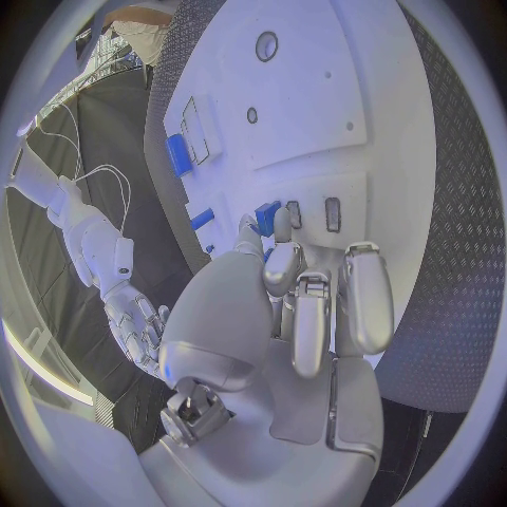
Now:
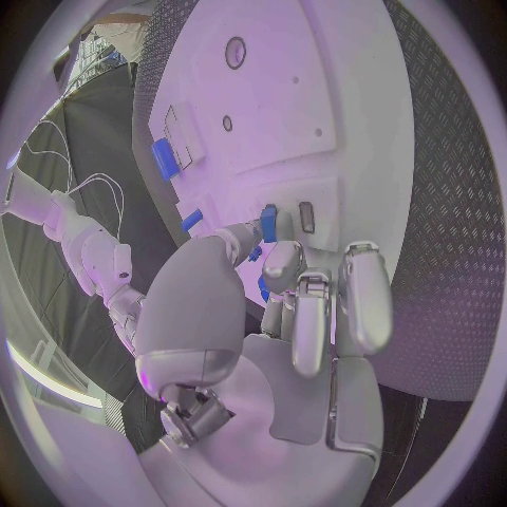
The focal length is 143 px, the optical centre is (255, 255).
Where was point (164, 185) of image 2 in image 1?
[173, 184]
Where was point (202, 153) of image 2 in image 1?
[219, 149]
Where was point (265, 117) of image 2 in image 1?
[294, 109]
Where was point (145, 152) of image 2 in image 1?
[156, 150]
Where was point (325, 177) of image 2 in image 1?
[354, 173]
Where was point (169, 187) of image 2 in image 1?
[179, 186]
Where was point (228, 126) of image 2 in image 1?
[253, 118]
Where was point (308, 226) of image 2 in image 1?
[334, 224]
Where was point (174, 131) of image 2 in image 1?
[192, 124]
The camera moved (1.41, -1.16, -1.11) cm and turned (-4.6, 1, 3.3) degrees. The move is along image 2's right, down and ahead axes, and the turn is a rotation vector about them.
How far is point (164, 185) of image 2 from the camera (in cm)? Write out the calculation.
Same point in image 1: (173, 184)
Lens distortion: too large to triangulate
Estimated depth ≈ 32.4 cm
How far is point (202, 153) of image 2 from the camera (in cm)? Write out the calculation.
Same point in image 1: (219, 149)
Lens distortion: too large to triangulate
Estimated depth ≈ 15.2 cm
